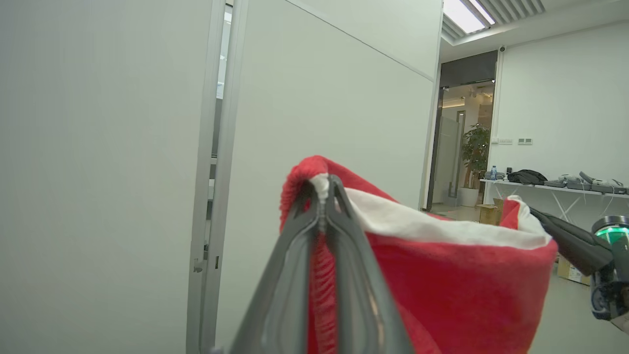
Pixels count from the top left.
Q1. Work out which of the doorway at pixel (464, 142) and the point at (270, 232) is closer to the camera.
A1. point at (270, 232)

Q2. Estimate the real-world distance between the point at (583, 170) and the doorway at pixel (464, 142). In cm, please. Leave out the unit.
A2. 147.4

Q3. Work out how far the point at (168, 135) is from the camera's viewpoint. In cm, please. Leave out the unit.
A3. 55.0

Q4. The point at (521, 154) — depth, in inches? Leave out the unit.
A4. 116.6

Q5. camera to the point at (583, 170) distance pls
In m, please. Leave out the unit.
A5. 2.479

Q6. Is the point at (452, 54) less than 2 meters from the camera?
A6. No

